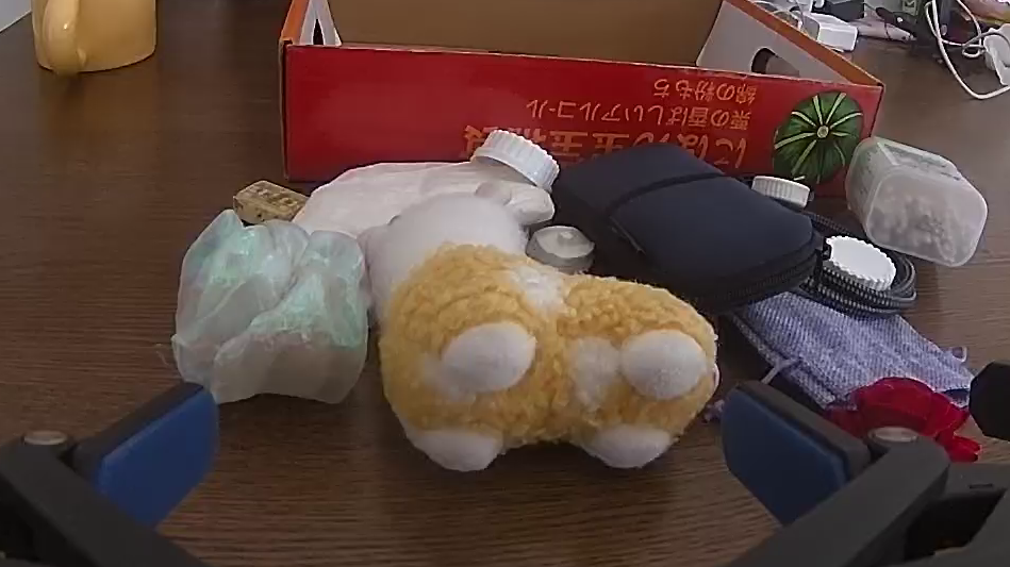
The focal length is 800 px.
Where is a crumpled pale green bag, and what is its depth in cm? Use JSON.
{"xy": [262, 314], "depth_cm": 22.6}
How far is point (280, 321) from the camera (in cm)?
22.5
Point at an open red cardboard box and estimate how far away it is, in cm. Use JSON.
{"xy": [562, 112], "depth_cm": 39.2}
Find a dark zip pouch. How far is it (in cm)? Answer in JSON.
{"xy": [689, 228], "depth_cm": 29.7}
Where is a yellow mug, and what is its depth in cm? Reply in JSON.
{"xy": [92, 5], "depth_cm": 50.0}
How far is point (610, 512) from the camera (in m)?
0.23
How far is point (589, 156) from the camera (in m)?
0.41
